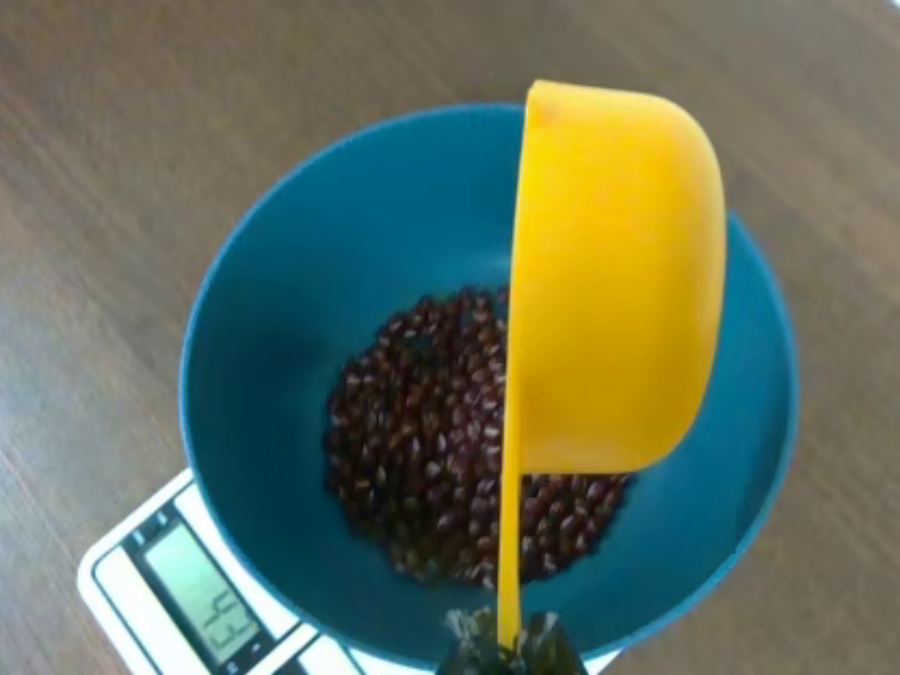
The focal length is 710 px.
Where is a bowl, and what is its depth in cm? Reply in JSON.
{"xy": [377, 230], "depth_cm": 24.3}
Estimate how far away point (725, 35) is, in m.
0.38
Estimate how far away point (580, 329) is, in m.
0.10
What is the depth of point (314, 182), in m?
0.22
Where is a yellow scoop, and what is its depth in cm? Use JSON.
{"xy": [617, 288], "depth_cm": 10.4}
